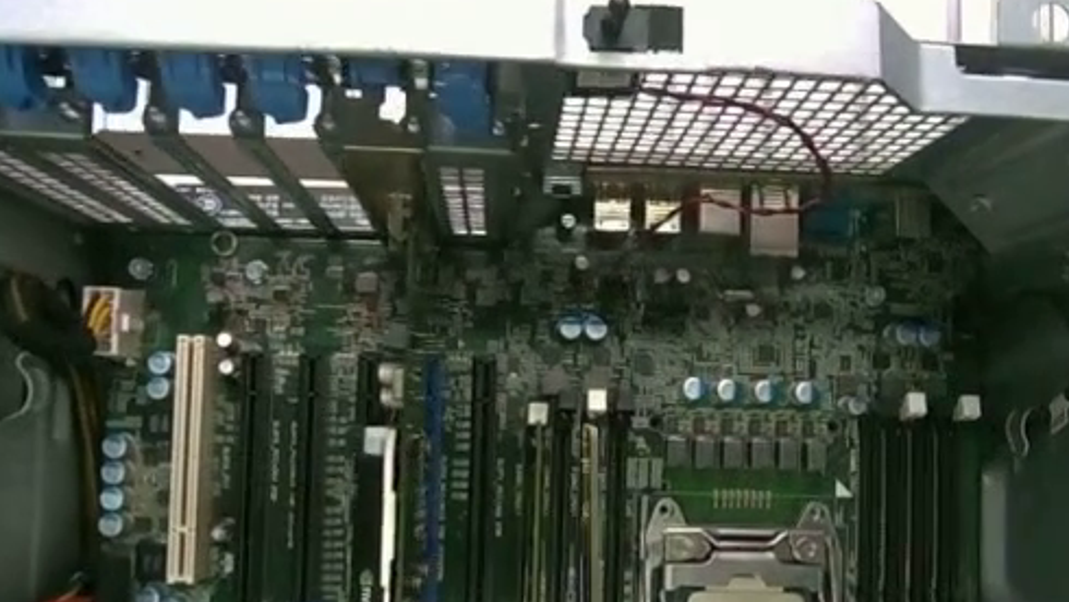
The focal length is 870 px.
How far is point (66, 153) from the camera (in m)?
0.219
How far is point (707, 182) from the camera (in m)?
0.295
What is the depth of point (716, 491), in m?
0.318
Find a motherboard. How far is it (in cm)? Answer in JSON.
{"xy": [422, 483], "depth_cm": 27.3}
